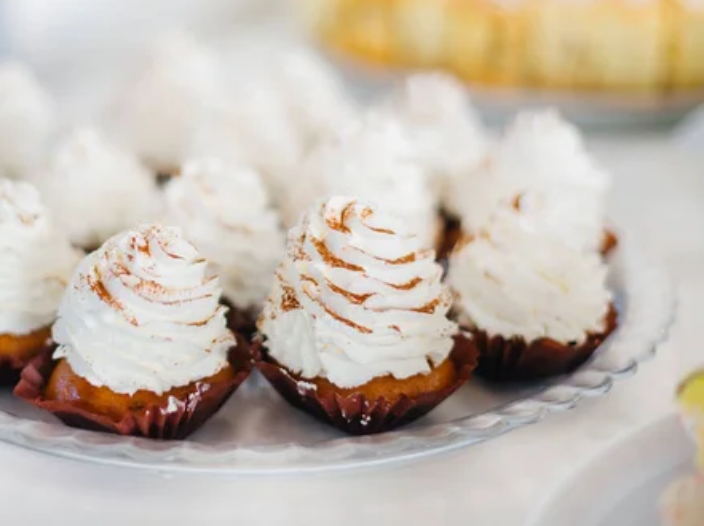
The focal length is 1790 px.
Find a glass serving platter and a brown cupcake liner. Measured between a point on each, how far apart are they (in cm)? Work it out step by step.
Glass serving platter: pixel (249, 410), depth ≈ 58.6 cm
Brown cupcake liner: pixel (146, 413), depth ≈ 55.0 cm
Difference in the image plane ≈ 3.3 cm
Depth difference = 58.6 − 55.0 = 3.6 cm
Distance = √(difference in the image plane² + depth difference²) = √(3.3² + 3.6²) = 4.9 cm
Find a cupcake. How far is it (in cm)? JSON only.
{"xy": [361, 321], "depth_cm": 55.4}
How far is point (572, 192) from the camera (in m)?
0.67
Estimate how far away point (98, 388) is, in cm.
55.5
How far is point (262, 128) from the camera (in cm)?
73.0
